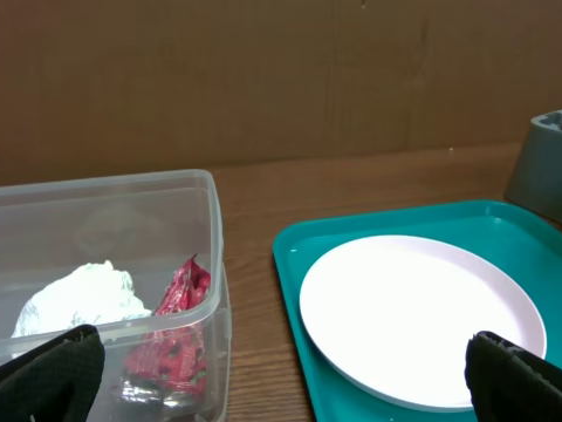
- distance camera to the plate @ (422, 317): 31 cm
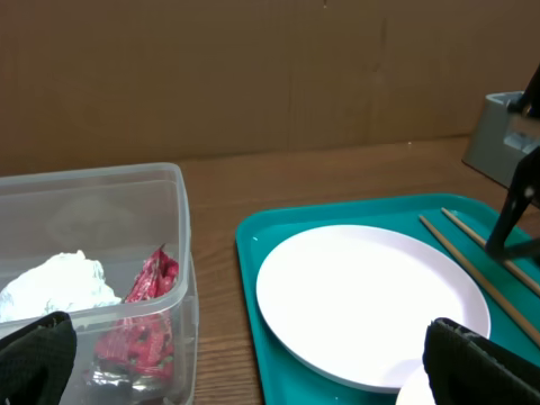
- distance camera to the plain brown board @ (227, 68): 55 cm
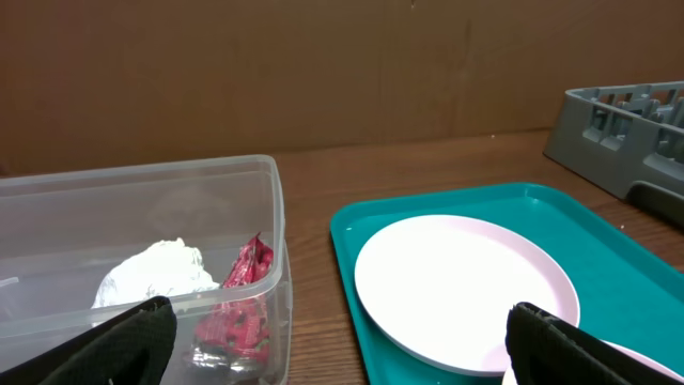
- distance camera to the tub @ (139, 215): 34 cm
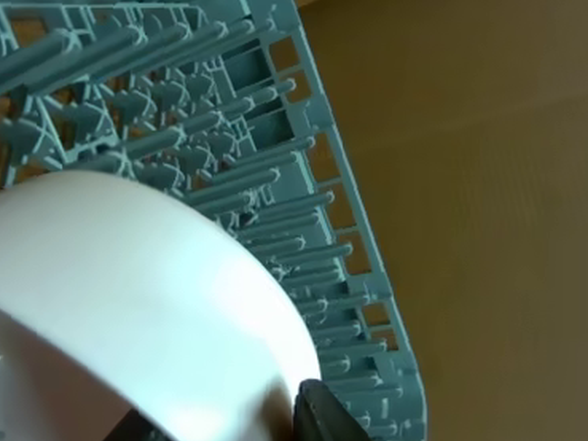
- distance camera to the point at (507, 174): 57 cm
